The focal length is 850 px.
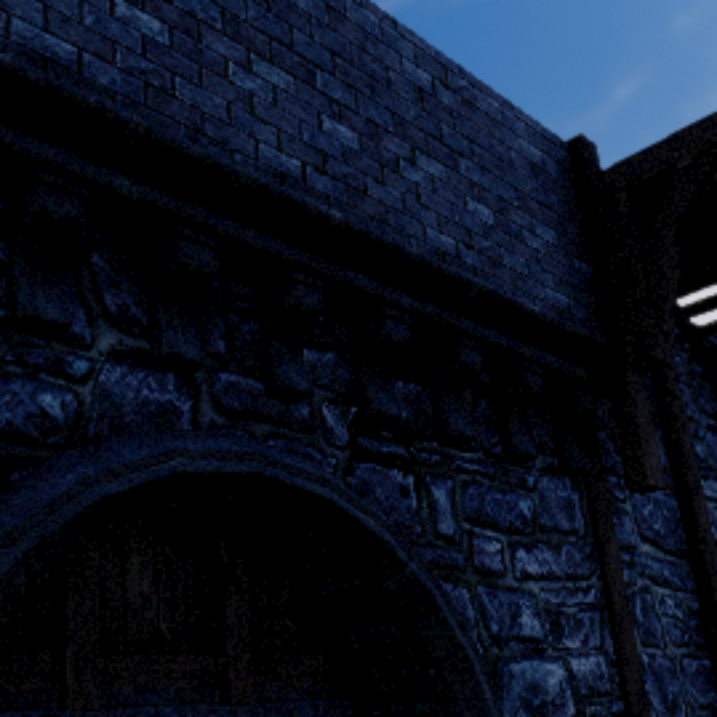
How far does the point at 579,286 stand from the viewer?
9543 millimetres

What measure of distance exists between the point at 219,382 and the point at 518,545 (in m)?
3.56

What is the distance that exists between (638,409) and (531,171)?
8.71 ft

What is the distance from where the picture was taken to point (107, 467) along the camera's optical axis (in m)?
4.56

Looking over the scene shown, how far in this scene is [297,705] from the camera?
21.6 feet

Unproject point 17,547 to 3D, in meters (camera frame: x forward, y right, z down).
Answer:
(3.98, -1.72, 0.95)

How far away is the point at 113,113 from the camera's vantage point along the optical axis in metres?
5.11

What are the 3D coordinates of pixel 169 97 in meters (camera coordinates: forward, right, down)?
(5.66, -1.27, -1.67)

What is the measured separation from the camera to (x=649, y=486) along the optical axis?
888 cm

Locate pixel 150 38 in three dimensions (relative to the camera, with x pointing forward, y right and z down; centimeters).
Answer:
(572, -140, -206)

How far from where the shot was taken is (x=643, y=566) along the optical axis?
963 cm

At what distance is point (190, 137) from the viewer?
5.68m

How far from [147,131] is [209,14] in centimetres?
144

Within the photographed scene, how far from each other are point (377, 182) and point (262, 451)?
271 cm

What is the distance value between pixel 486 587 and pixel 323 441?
2.12m

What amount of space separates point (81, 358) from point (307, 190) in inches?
90.2

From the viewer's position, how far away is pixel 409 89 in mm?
8157

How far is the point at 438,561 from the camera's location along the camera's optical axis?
275 inches
